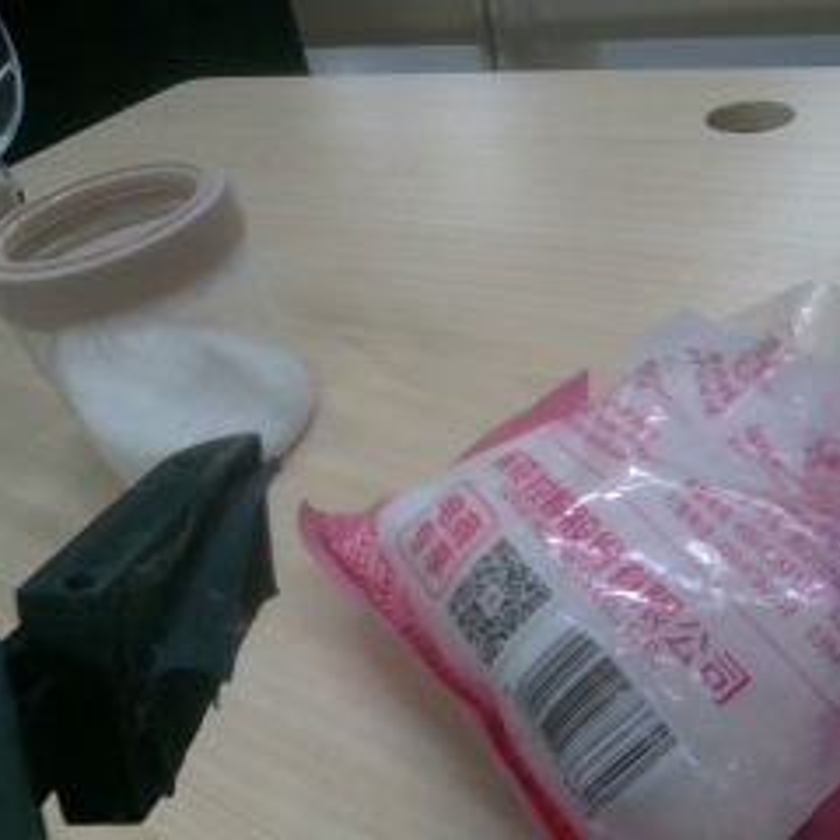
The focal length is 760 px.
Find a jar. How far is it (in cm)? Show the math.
Pixel: (117, 274)
Endpoints: (44, 373), (265, 283)
Size in the image = √((265 - 44)² + (373 - 283)²) = 239 px
Real size ≈ 7.2 cm
Depth = focal length × real size / size in the image = 760 × 7.2 / 239 = 22.9 cm
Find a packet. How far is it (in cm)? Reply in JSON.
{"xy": [607, 572], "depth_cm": 15.2}
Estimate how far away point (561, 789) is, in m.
0.136
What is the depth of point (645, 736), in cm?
13.3
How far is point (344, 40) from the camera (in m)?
1.988
